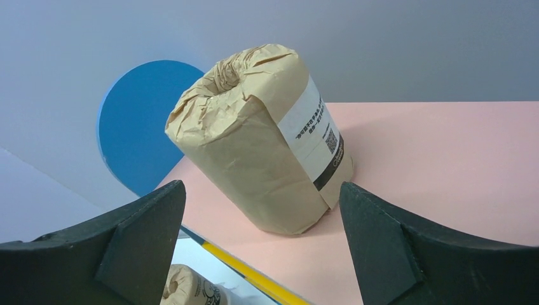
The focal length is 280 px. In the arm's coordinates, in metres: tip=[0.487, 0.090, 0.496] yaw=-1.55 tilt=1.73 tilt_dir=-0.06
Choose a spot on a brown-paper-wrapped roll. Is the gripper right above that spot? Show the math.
Brown-paper-wrapped roll: at (252, 127)
Spot straight below the gripper: (318, 258)
Gap right in the image ≈ 0.003 m
Gap up in the image ≈ 0.031 m
Image right, in the arm's axes = (cos(yaw), sin(yaw)) = (cos(-1.55), sin(-1.55)) = (0.021, -1.000)
Image up, in the arm's axes = (-sin(yaw), cos(yaw)) = (1.000, 0.021)
Move = gap right · image right + gap up · image up = 0.003 · (0.021, -1.000) + 0.031 · (1.000, 0.021) = (0.031, -0.002) m
New position = tip + move = (0.487, 0.090) + (0.031, -0.002) = (0.518, 0.088) m
Length of the move = √(0.031² + (-0.002)²) = 0.031 m
Lined up (within 0.02 m)? 0.031 ≥ 0.02, so no
